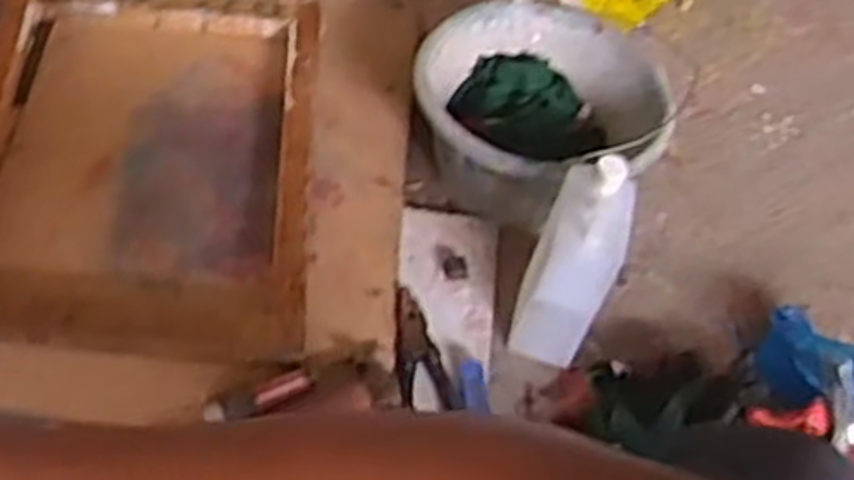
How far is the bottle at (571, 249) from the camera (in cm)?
100.7
